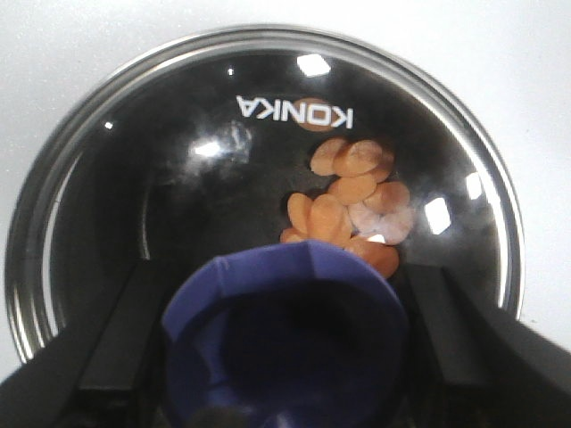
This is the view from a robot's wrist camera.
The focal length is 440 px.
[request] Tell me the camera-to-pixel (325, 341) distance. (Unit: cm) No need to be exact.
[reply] approx. 10 cm
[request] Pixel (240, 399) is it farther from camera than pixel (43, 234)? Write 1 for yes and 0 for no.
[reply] 0
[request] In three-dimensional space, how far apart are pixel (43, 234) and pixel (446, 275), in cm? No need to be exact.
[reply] approx. 14 cm
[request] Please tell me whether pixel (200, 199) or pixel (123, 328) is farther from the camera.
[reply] pixel (200, 199)
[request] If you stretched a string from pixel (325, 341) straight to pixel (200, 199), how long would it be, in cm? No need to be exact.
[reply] approx. 14 cm
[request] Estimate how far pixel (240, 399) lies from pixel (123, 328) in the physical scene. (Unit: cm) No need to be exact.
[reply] approx. 3 cm
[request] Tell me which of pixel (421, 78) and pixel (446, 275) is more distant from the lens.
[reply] pixel (421, 78)
